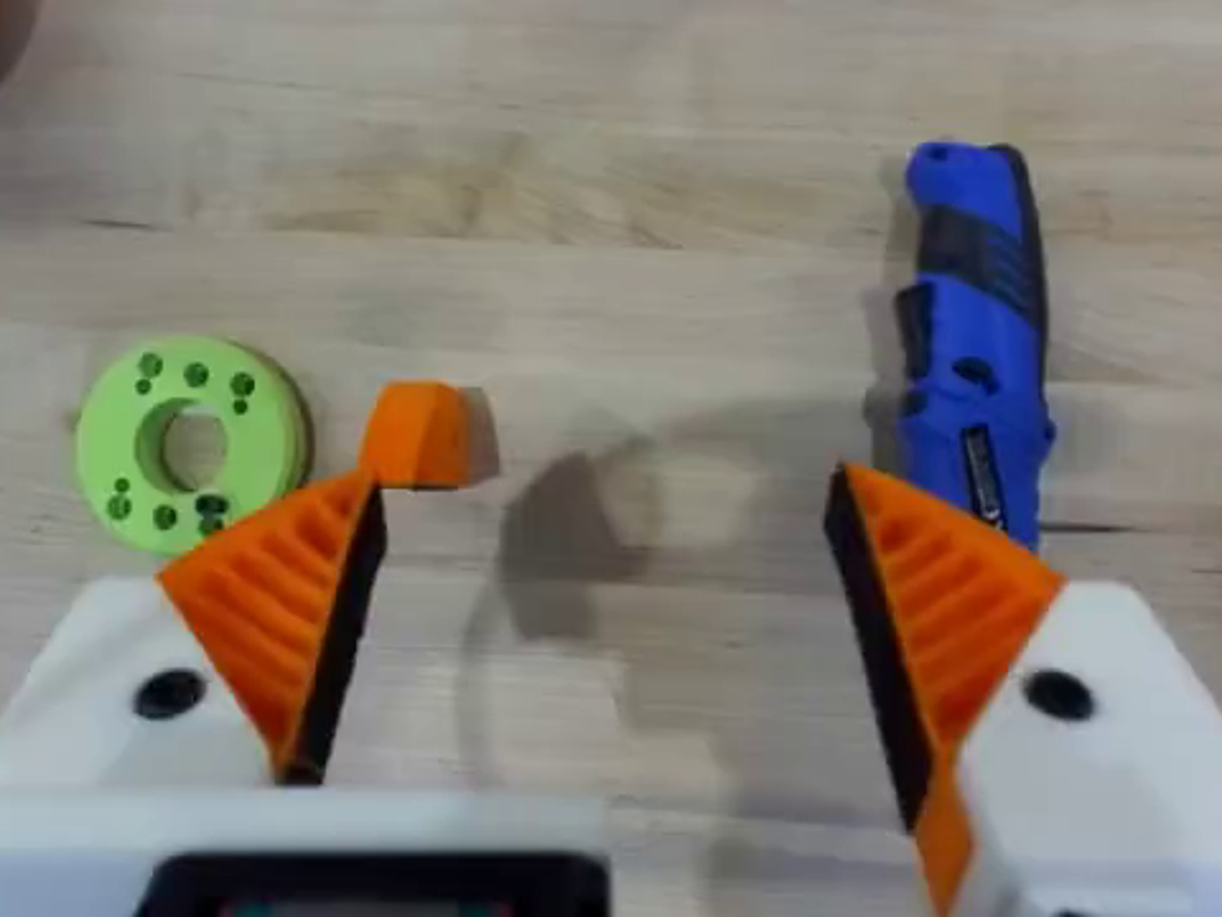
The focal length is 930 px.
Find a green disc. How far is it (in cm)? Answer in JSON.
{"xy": [182, 373], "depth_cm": 36.9}
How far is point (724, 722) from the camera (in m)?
0.37
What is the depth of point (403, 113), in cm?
39.3
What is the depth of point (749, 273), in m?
0.38
